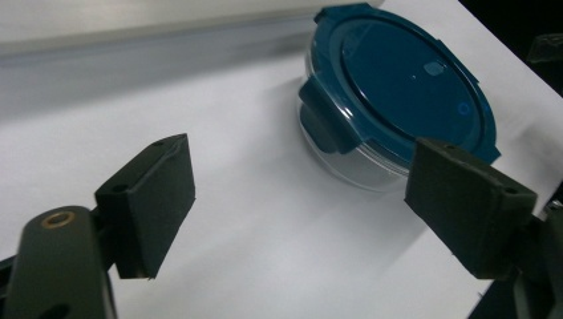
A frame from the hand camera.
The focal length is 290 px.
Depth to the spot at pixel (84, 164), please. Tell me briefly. Looks like 16.3 cm.
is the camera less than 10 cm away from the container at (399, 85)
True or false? False.
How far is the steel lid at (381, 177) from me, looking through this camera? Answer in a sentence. I can't answer that: there isn't a steel lid in the photo.
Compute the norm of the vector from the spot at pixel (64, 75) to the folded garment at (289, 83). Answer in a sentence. I can't find the folded garment in this picture.
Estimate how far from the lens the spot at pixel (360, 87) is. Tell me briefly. Estimated at 17.1 cm.
